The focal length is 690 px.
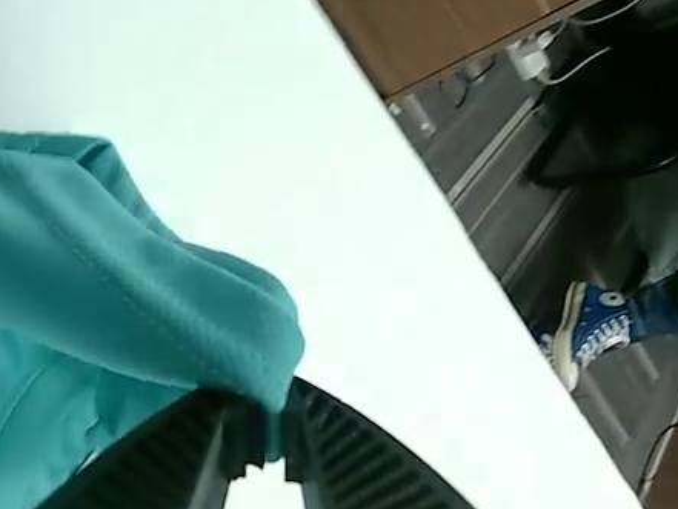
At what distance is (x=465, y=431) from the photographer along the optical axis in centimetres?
42.3

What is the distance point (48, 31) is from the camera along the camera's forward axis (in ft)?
1.024

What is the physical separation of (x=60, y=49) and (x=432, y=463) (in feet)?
0.965

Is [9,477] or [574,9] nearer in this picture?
[9,477]

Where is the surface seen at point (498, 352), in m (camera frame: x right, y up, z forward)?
(0.104, -0.064, 0.455)

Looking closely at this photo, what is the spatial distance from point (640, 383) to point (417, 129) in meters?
1.014

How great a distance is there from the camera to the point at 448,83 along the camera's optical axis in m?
1.656

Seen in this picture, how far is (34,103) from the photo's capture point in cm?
30.1

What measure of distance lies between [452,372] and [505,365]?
49mm

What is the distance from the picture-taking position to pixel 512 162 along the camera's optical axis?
175.4 centimetres

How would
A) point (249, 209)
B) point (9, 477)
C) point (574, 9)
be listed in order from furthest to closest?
point (574, 9) → point (249, 209) → point (9, 477)

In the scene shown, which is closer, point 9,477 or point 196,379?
point 196,379

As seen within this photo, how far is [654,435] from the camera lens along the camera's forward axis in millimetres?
1972

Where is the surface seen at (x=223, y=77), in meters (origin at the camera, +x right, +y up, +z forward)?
(-0.060, 0.092, 0.365)

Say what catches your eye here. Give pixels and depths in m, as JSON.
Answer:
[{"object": "teal shirt", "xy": [34, 291], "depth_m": 0.145}]

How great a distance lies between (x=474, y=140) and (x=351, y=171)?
1329 millimetres

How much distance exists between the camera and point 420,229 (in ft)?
1.415

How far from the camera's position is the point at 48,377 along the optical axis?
26.4 cm
